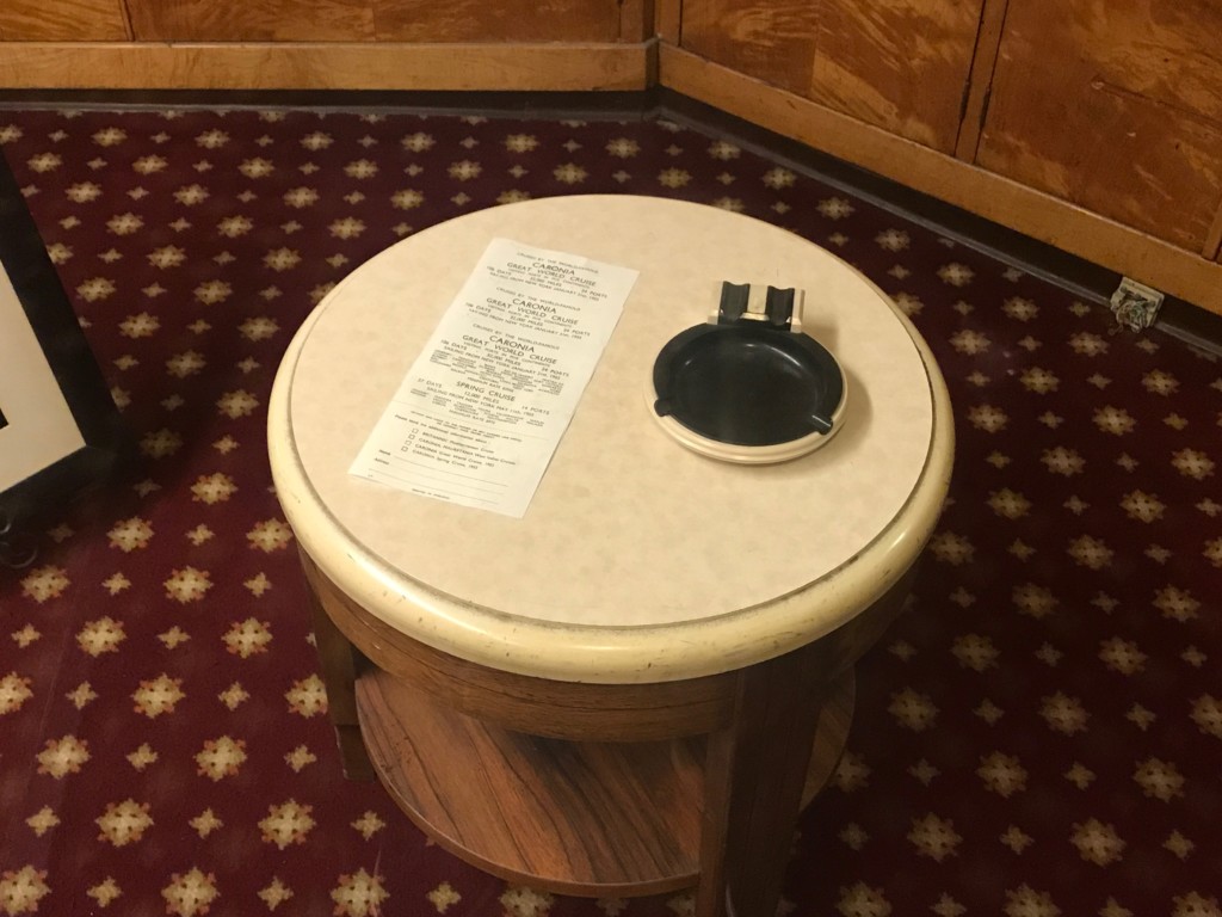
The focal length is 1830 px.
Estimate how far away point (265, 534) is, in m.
1.880
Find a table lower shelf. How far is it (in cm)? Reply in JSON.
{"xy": [554, 794], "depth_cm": 153.1}
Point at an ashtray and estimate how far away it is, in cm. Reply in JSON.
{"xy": [750, 380], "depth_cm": 139.1}
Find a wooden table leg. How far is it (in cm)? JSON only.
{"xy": [339, 682], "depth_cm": 155.7}
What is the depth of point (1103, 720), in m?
1.710
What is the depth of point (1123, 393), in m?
2.035
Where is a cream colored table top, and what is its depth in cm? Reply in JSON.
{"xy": [616, 471], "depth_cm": 133.1}
